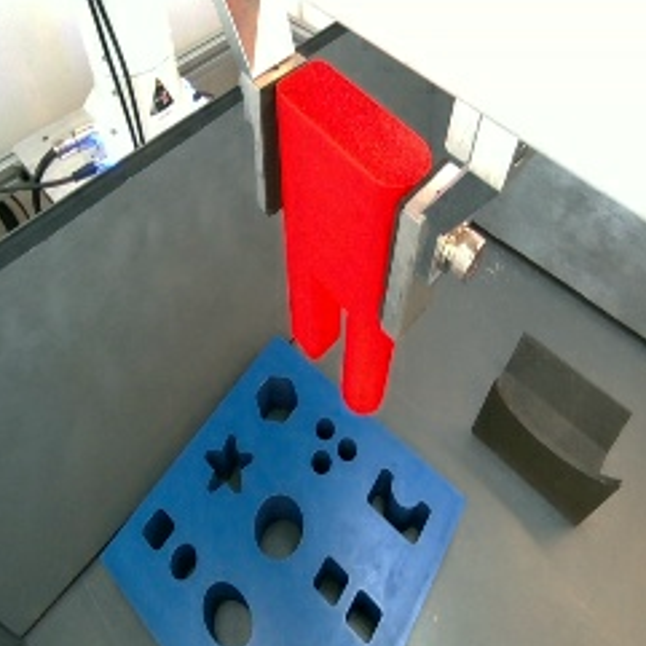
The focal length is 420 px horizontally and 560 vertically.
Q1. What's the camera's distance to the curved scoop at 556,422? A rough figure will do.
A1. Approx. 46 centimeters.

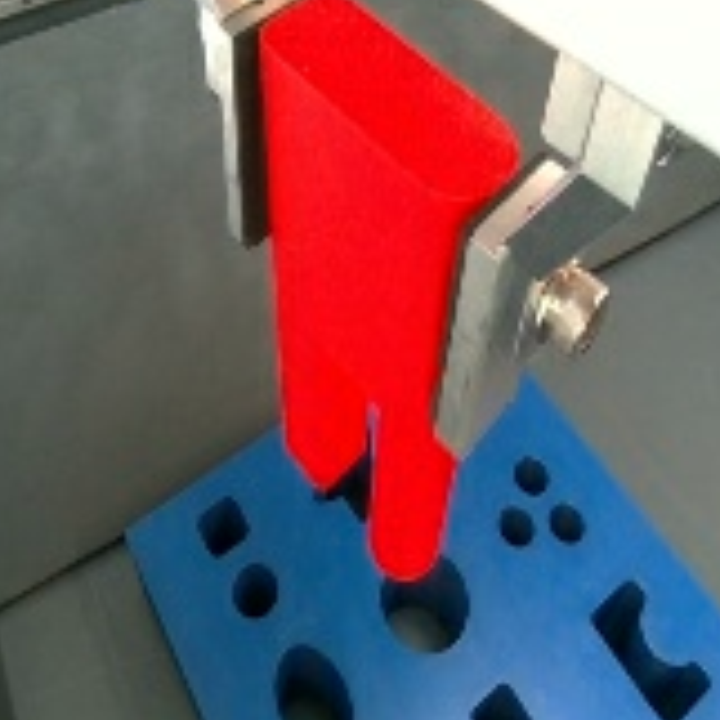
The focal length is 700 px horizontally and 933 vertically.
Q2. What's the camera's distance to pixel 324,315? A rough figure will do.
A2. Approx. 15 centimeters.

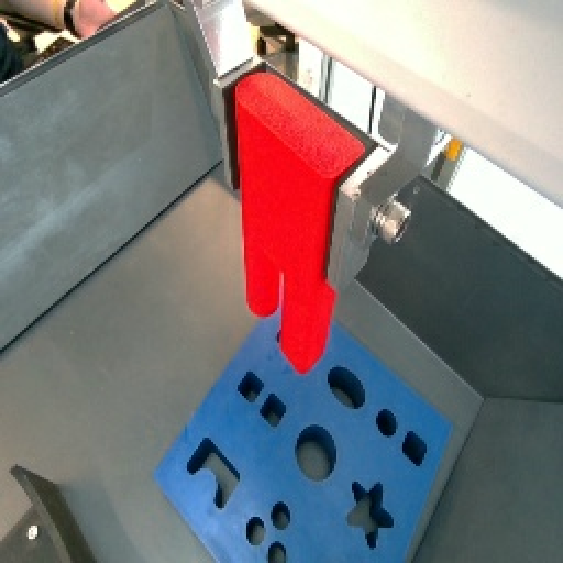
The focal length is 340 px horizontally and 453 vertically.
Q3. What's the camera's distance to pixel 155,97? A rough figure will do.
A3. Approx. 55 centimeters.

